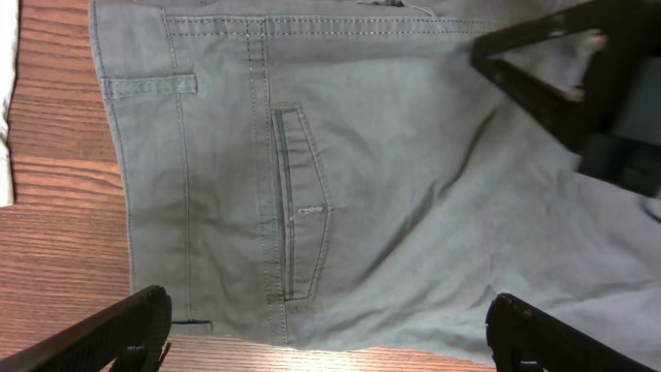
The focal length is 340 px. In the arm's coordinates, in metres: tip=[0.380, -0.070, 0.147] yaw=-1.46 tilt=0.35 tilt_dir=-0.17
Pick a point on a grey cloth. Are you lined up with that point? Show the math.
Grey cloth: at (356, 196)
Spot straight below the gripper: (310, 209)
Gap right in the picture ≈ 0.033 m
Gap up in the picture ≈ 0.009 m
Picture right, in the arm's axes = (cos(yaw), sin(yaw)) = (cos(-1.46), sin(-1.46)) = (0.111, -0.994)
Picture up, in the arm's axes = (-sin(yaw), cos(yaw)) = (0.994, 0.111)
Move = gap right · picture right + gap up · picture up = 0.033 · (0.111, -0.994) + 0.009 · (0.994, 0.111) = (0.013, -0.032) m
New position = tip + move = (0.380, -0.070) + (0.013, -0.032) = (0.393, -0.102) m
Length of the move = √(0.013² + (-0.032)²) = 0.035 m
Lined up (within 0.02 m)? 0.035 ≥ 0.02, so no
